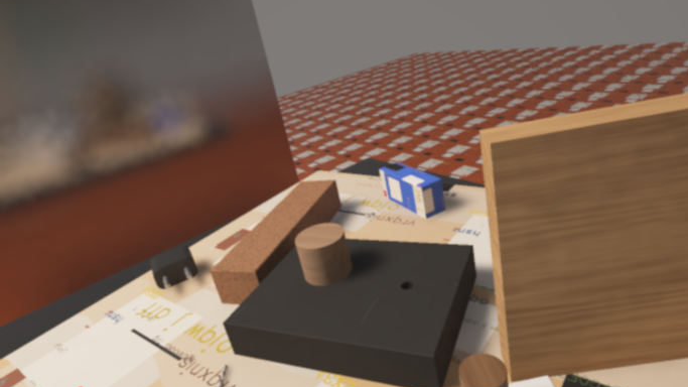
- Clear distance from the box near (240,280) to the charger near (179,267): 43 mm
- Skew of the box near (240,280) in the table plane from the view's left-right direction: 69 deg
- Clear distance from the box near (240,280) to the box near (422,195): 49 mm
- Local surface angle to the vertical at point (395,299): 90 deg
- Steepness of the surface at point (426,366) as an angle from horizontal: 90 deg
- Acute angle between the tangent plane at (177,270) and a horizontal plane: 90 deg
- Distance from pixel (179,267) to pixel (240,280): 92 mm
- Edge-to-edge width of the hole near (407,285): 9 mm
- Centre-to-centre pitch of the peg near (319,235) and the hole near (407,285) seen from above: 65 mm
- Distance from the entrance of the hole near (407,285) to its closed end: 5 mm
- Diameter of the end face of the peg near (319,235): 36 mm
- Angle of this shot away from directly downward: 67 deg
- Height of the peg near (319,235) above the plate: 31 mm
